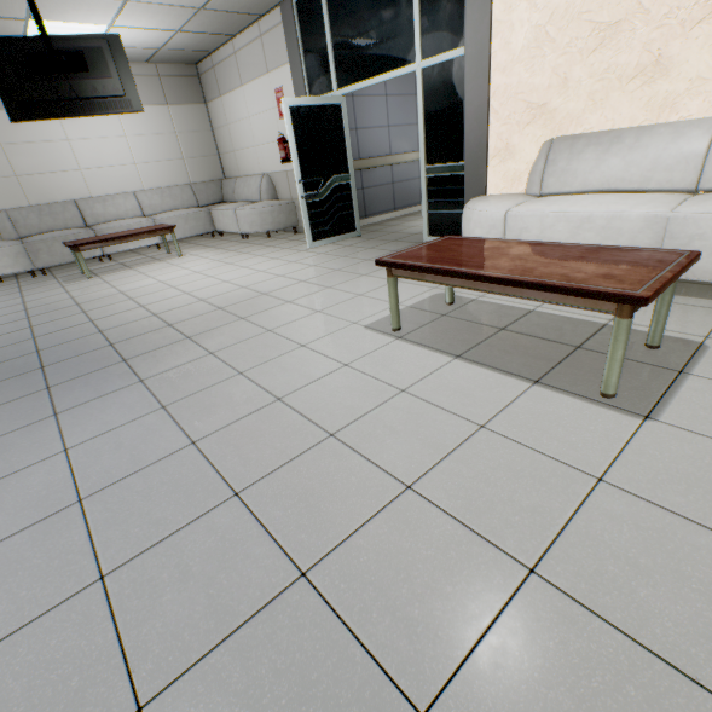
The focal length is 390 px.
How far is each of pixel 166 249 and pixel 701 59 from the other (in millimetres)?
7606

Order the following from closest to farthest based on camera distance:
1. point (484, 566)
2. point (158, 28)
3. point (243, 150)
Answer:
point (484, 566)
point (158, 28)
point (243, 150)

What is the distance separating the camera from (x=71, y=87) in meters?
4.80

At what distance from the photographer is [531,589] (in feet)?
3.60

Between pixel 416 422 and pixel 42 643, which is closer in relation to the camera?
pixel 42 643

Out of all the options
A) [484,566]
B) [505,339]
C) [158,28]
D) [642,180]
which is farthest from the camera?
[158,28]

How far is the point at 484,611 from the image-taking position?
1.06 metres

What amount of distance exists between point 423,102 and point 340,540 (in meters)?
5.14

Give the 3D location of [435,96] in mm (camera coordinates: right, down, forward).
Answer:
(941, -3051, 4615)

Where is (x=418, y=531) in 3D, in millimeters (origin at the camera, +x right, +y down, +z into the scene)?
(218, 607, 1319)

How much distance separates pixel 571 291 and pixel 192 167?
30.7 ft

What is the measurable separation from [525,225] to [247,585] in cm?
338

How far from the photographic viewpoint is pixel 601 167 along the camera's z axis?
10.9 feet

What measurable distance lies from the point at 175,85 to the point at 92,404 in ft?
28.0

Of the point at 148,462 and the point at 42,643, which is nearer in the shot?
the point at 42,643

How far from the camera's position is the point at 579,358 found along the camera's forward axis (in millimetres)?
2197

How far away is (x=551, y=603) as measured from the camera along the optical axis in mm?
1056

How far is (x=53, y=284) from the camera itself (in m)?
6.13

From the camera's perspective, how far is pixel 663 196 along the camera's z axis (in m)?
2.89

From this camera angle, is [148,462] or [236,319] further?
[236,319]

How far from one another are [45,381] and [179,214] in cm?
626

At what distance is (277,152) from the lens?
24.3 ft

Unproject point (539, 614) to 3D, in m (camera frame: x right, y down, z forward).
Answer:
(0.50, 0.71, 1.04)
